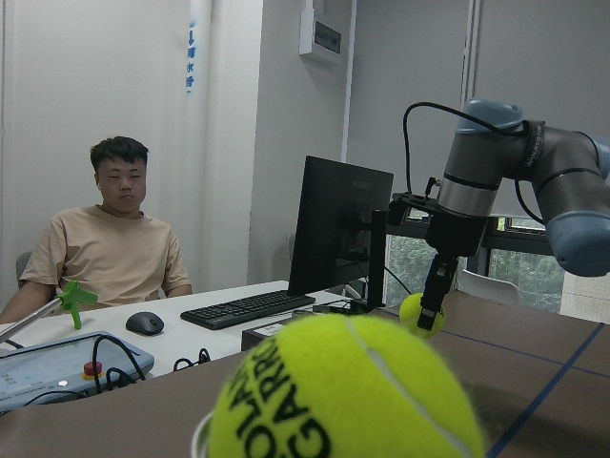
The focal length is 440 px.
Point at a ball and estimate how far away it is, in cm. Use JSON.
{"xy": [337, 385], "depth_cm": 9.4}
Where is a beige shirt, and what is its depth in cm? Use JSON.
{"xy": [121, 258], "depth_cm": 159.4}
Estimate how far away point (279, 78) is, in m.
2.42
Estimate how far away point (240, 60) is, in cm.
236.3
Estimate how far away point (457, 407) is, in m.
0.10
